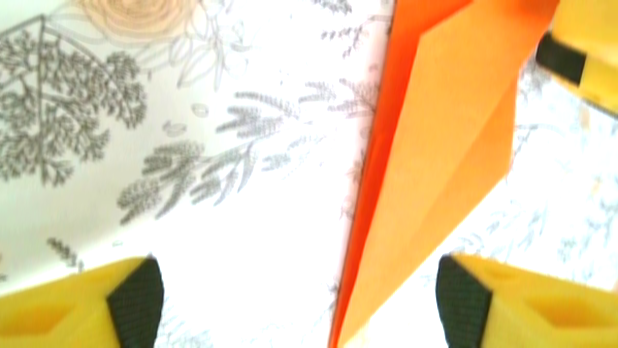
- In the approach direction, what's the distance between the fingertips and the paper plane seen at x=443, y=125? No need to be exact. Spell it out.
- Four inches
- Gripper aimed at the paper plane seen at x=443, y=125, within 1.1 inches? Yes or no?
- No
